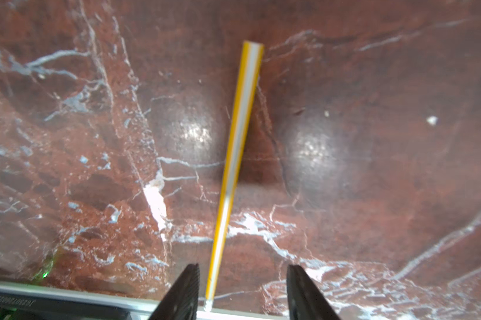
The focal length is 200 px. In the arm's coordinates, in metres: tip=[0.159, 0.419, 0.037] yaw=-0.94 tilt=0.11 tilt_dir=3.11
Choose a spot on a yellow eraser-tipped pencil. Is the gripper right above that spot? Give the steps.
Yellow eraser-tipped pencil: pixel (252, 54)
Spot straight below the gripper: (247, 221)
Offset right in the image: about 0.000 m
Offset up in the image: about 0.086 m
Image right, in the arm's axes = (cos(yaw), sin(yaw)) = (cos(-0.94), sin(-0.94)) = (0.590, -0.808)
Image up, in the arm's axes = (-sin(yaw), cos(yaw)) = (0.808, 0.590)
Move = offset right * image right + offset up * image up = 0.000 * (0.590, -0.808) + 0.086 * (0.808, 0.590) = (0.069, 0.051) m
Goal = tip + move = (0.159, 0.419) + (0.069, 0.051) = (0.228, 0.470) m
Length of the move = sqrt(0.069^2 + 0.051^2) = 0.086 m
Lined up (within 0.02 m)? 0.086 >= 0.02, so no
